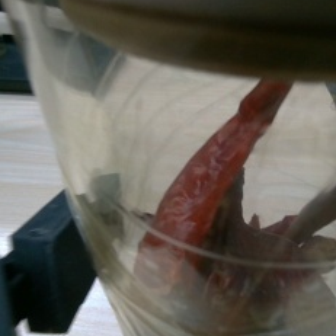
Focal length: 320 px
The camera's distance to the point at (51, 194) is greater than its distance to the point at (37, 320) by 149 mm.
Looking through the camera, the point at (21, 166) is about 244 mm away.
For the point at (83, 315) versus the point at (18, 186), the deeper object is the point at (18, 186).
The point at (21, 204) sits 214 mm from the camera.
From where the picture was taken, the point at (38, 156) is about 253 mm away.
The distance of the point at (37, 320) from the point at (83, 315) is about 93 mm.
